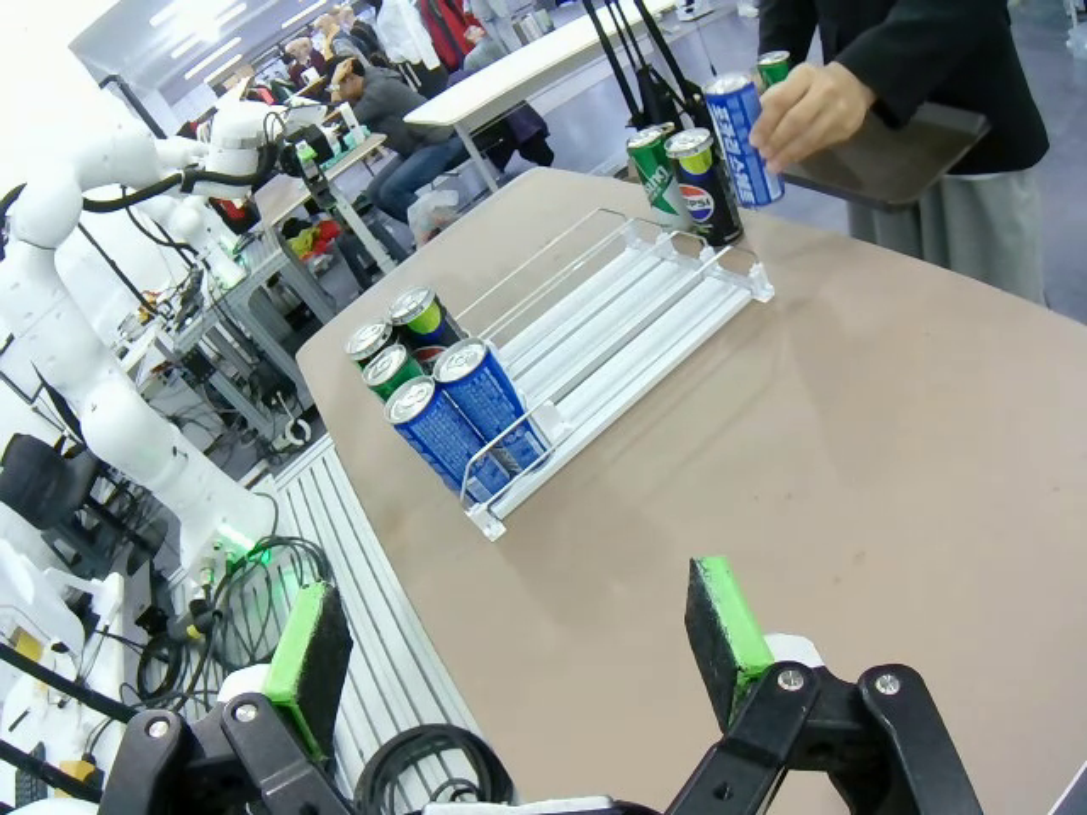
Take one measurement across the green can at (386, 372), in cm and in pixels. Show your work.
Real size ~ 4.9 cm
Edge pixels: (367, 386), (411, 356)
Size in pixels = sqrt((411 - 367)**2 + (386 - 356)**2) = 53 px
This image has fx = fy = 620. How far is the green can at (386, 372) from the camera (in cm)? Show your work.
Distance = focal length * real size / size in pixels = 620 * 4.9 / 53 = 57.3 cm
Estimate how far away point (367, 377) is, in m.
0.563
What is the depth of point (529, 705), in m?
0.428
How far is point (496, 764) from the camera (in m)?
0.540
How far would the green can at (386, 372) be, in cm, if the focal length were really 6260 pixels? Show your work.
Distance = focal length * real size / size in pixels = 6260 * 4.9 / 53 = 578.8 cm
